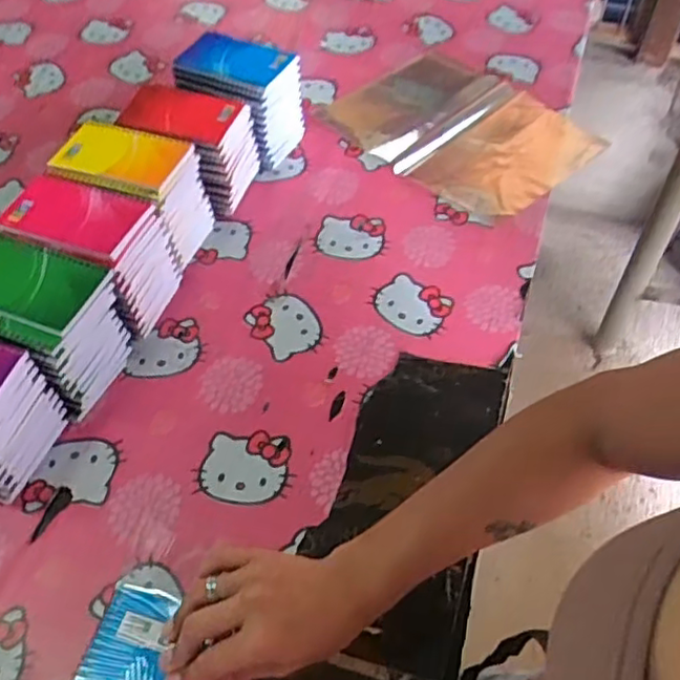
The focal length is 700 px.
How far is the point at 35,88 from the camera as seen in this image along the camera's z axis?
3.439 ft

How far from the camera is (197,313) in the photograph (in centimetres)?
77.0

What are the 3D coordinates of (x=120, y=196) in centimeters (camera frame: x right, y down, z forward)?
(-22.5, -14.7, 71.9)

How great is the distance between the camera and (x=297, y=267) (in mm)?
811

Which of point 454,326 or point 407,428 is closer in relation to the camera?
point 407,428

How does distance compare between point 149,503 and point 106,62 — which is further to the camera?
point 106,62

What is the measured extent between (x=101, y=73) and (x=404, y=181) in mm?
497

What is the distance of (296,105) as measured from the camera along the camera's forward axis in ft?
3.041

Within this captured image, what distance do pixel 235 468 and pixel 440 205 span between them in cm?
44.4

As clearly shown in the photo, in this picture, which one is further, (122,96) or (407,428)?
(122,96)

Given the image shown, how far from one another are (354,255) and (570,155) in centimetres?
37.1

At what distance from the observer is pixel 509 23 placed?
4.165 ft

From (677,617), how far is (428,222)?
660 mm

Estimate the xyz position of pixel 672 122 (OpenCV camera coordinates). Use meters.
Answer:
(1.032, -0.676, 2.182)

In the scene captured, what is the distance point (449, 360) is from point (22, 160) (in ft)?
2.072

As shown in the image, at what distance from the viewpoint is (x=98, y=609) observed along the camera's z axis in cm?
57.6

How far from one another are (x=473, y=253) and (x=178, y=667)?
55.5 centimetres

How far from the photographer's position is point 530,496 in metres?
0.491

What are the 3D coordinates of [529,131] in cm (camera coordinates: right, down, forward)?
(27.6, -30.4, 102.4)

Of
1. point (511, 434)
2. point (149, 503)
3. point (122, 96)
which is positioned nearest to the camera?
point (511, 434)

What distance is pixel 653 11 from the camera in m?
2.075

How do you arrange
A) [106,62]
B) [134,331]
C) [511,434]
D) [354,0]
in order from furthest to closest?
[354,0]
[106,62]
[134,331]
[511,434]

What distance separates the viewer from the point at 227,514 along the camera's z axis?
62.4cm
